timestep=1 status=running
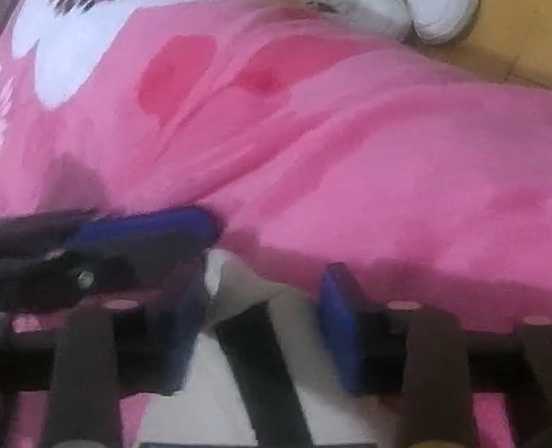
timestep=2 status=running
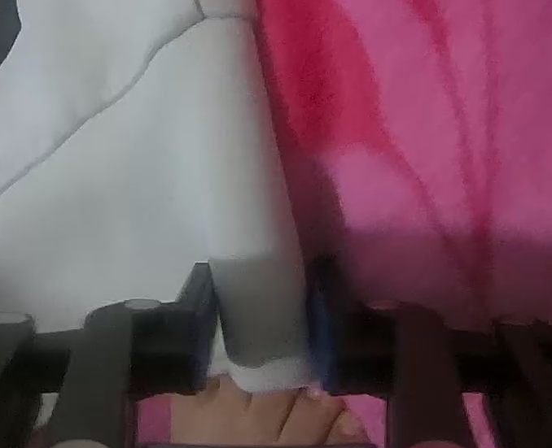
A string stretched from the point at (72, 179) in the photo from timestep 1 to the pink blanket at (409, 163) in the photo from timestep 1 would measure 231 millimeters.
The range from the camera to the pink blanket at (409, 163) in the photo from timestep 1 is 198 millimeters.
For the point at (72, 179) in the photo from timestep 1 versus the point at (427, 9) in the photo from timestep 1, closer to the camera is the point at (72, 179) in the photo from timestep 1.
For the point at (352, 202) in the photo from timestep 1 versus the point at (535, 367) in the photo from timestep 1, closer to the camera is the point at (535, 367) in the photo from timestep 1.
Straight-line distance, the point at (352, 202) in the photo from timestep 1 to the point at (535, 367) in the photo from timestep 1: 134 millimeters.
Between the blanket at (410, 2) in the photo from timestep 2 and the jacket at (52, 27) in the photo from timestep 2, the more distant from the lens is the jacket.
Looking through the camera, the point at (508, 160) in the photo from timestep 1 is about 183 millimeters away.
